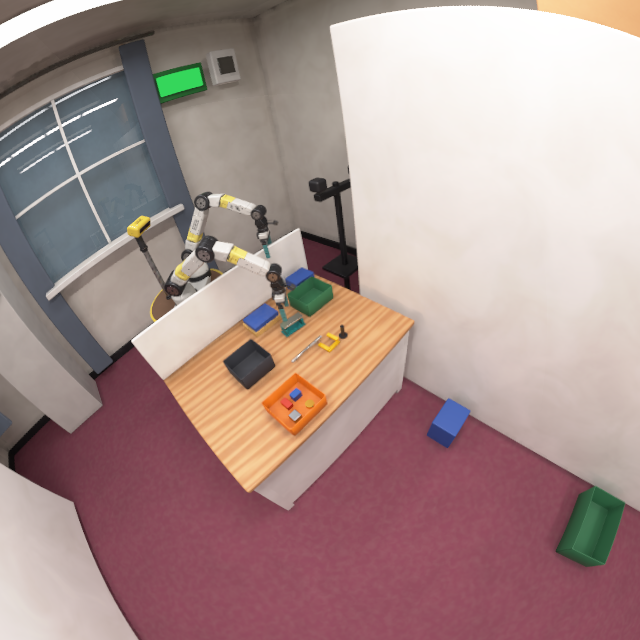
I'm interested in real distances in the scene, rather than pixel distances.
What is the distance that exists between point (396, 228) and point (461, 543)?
1844 millimetres

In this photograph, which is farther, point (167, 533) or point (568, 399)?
point (167, 533)

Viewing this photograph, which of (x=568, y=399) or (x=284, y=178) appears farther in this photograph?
(x=284, y=178)

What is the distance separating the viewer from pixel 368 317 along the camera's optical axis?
1639 mm

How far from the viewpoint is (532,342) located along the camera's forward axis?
1129mm

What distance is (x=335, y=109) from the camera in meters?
2.320

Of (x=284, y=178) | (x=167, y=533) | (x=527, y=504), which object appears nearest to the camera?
(x=527, y=504)

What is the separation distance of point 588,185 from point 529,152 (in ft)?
0.790

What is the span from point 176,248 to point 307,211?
5.698 ft

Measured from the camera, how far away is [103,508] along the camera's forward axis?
1.519 meters

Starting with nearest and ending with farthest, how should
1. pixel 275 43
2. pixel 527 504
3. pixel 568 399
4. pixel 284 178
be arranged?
1. pixel 568 399
2. pixel 527 504
3. pixel 275 43
4. pixel 284 178

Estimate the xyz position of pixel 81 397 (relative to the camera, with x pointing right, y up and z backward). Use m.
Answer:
(-2.316, -0.753, -2.064)

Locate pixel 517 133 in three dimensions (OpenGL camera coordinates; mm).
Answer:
(681, 643, -684)

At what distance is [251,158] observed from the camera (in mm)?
3009

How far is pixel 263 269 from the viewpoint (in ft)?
4.379

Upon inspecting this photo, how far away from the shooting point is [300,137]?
9.383 feet

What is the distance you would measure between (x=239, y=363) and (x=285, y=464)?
60.0 centimetres

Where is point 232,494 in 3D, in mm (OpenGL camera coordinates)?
(-590, -1176, -1642)

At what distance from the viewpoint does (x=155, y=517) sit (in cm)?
150.7

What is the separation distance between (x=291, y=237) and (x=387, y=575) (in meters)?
2.158

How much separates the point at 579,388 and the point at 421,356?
3.412 feet

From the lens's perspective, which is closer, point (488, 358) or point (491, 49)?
point (491, 49)

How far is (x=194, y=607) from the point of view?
1039 millimetres
